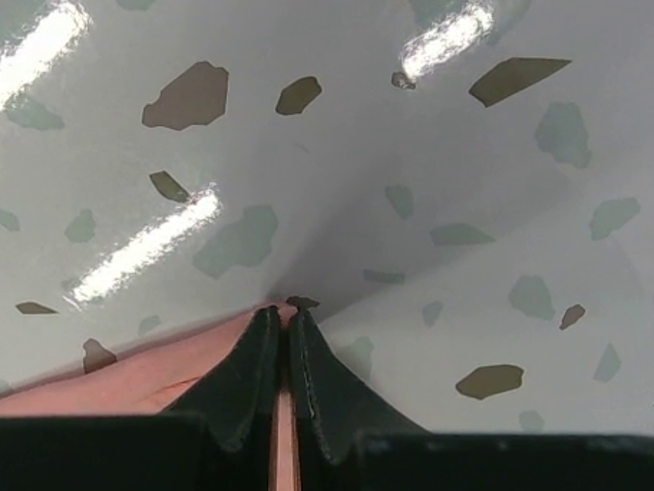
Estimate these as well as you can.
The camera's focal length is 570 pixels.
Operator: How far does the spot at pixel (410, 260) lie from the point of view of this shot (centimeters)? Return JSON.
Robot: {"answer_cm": 14.0}
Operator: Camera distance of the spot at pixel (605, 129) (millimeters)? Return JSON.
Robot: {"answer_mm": 122}
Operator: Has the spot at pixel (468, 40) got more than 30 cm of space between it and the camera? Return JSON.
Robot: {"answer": false}
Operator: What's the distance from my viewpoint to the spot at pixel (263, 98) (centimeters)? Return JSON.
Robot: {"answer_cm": 11.6}
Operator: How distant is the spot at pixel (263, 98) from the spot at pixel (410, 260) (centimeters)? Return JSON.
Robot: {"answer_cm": 5.4}
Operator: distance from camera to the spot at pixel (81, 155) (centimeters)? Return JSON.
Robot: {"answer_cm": 12.2}
